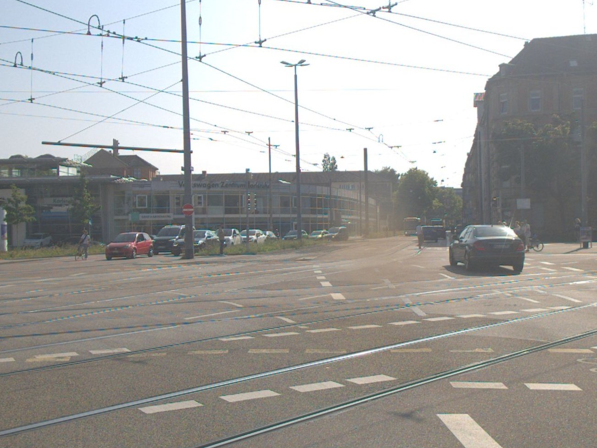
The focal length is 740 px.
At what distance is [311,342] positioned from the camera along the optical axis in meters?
9.56

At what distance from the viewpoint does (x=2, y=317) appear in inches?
535

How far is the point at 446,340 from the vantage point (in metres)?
9.52

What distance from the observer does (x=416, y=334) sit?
10.1 m

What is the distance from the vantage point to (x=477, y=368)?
763cm

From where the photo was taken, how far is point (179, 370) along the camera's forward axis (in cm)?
780

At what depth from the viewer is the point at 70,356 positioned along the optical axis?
883cm

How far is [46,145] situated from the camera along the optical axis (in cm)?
3972

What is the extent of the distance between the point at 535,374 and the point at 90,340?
20.1ft

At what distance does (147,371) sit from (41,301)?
31.6 feet

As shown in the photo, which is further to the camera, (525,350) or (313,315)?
(313,315)

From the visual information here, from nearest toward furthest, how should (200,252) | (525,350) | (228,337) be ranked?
(525,350)
(228,337)
(200,252)

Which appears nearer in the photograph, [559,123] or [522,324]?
[522,324]

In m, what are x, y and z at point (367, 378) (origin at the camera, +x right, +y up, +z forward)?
(0.67, -1.43, 7.20)

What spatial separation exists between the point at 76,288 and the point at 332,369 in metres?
14.6

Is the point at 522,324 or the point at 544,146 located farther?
the point at 544,146

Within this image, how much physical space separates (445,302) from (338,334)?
473 cm

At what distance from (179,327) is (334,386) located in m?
5.14

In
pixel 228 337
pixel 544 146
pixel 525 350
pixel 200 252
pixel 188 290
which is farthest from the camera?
pixel 544 146

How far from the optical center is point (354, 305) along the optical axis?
14.0 metres

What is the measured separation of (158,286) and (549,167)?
50056 millimetres

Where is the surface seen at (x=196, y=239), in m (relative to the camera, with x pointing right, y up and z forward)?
(-5.34, -0.79, 38.63)

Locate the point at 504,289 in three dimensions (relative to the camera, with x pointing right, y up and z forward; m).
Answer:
(4.76, -1.44, 17.20)
